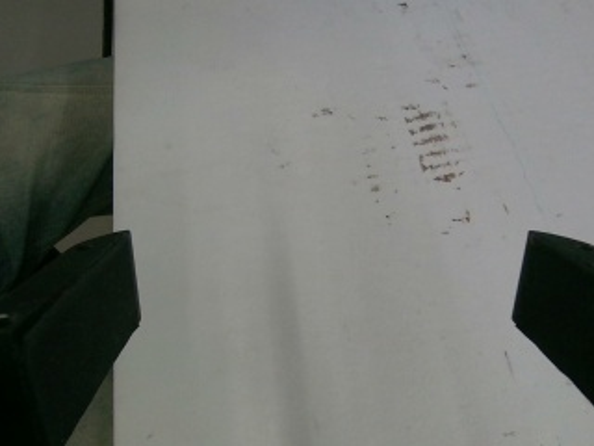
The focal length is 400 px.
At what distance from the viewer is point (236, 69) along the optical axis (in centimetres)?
32.9

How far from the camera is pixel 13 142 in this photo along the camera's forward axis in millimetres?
402

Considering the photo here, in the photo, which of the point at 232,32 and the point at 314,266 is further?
the point at 232,32

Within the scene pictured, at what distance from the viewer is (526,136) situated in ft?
1.050

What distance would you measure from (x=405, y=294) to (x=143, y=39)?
0.956ft

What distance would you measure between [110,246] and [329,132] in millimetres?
247

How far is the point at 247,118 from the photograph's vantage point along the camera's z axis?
1.019ft

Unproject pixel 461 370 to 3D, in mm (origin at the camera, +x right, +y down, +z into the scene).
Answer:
(100, 90, 248)

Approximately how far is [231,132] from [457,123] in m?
0.178

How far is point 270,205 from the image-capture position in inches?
11.16

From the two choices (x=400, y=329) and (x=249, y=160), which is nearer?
(x=400, y=329)

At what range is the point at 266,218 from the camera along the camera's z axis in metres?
0.279

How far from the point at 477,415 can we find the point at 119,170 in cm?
28.3

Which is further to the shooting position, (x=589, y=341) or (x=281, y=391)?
(x=281, y=391)

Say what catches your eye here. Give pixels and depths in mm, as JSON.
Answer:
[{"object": "white mat", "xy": [286, 307], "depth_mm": 256}]

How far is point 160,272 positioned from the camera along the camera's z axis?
260 mm

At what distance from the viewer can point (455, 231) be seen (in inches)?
11.18

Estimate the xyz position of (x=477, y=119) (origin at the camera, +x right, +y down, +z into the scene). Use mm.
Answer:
(144, -82, 323)
